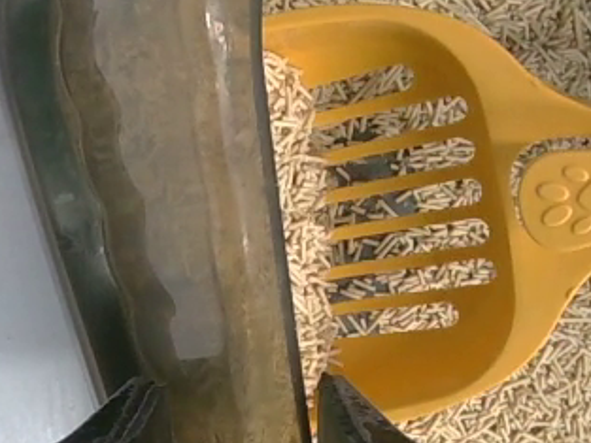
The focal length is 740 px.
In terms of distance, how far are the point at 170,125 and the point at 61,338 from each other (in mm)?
113

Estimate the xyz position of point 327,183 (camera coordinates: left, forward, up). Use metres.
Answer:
(-0.009, 0.210, 0.010)

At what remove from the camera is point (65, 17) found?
0.420ft

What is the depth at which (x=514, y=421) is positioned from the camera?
24.0 centimetres

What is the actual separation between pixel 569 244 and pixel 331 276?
0.220 ft

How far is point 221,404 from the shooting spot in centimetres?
12.2

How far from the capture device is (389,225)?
20.0 cm

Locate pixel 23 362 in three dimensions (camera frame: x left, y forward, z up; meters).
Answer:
(0.075, 0.198, -0.039)

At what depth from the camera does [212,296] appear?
0.115 m

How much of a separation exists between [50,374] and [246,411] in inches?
4.04

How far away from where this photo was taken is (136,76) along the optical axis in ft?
0.376

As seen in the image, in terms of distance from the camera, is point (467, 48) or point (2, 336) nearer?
point (467, 48)

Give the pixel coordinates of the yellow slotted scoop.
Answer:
[465, 217]

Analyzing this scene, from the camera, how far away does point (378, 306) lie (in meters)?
0.203

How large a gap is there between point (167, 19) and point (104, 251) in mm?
49

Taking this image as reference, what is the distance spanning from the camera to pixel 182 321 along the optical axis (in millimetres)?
124

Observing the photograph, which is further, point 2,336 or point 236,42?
point 2,336

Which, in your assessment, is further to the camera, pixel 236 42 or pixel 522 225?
pixel 522 225
